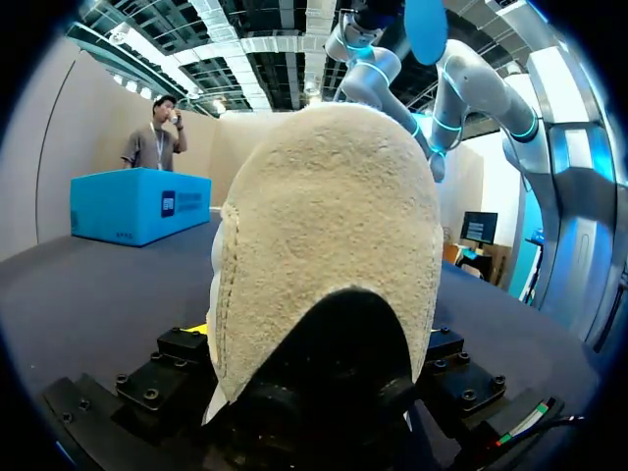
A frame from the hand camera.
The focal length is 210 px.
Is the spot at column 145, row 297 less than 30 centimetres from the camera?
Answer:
Yes.
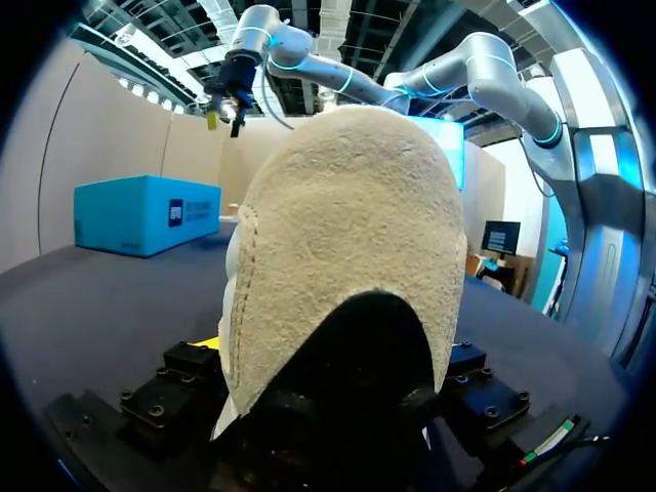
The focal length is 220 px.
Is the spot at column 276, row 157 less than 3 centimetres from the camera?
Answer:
No.
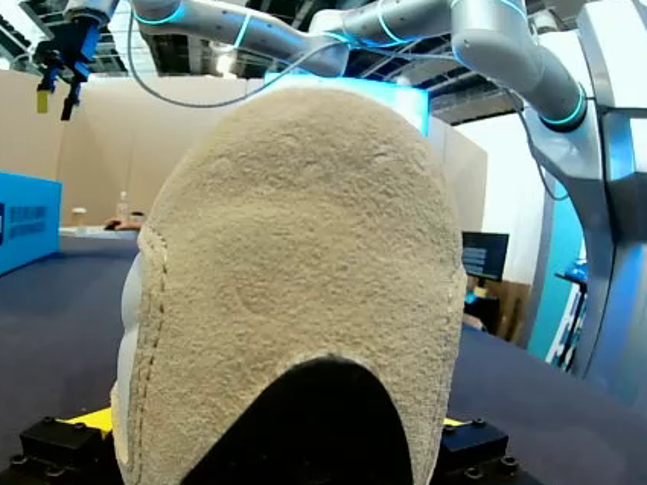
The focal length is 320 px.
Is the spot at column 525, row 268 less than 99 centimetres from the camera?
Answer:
No.
